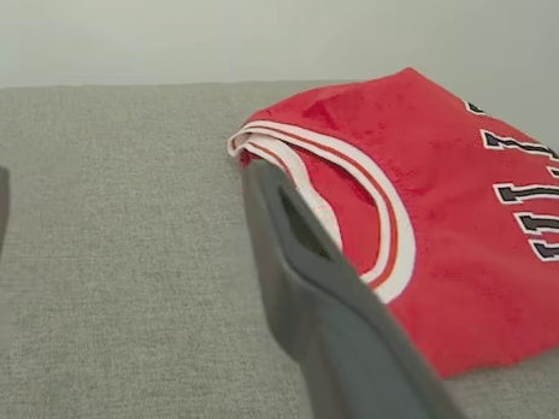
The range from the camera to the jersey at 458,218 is 32.1cm.
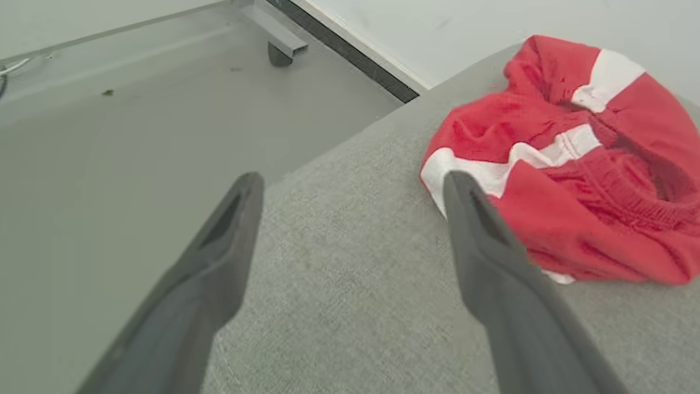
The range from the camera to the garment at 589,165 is 24.7cm.
